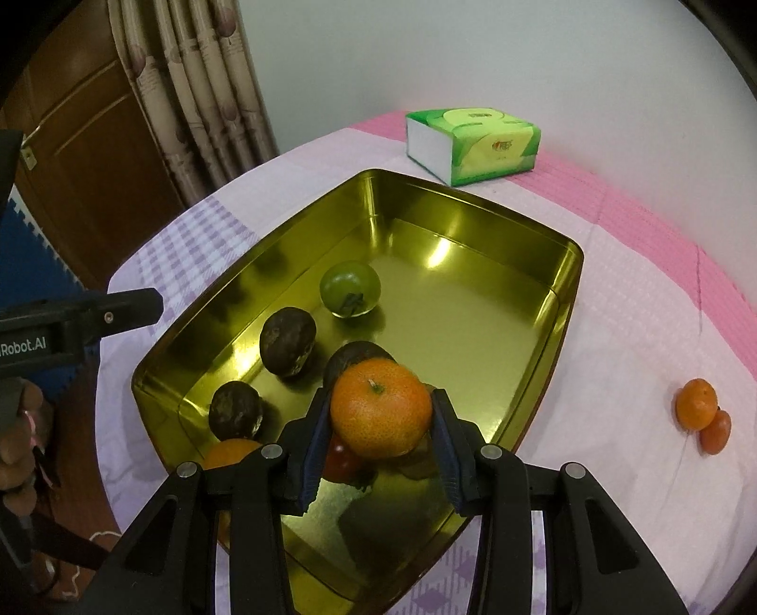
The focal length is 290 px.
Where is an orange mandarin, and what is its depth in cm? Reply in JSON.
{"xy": [381, 414], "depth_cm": 9.6}
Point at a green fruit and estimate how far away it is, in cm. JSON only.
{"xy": [350, 288], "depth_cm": 16.5}
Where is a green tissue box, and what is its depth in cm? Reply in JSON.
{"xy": [473, 144], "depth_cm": 23.5}
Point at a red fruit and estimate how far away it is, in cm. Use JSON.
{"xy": [340, 461], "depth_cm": 11.5}
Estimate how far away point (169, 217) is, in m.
0.834
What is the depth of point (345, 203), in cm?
21.1
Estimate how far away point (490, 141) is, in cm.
23.9
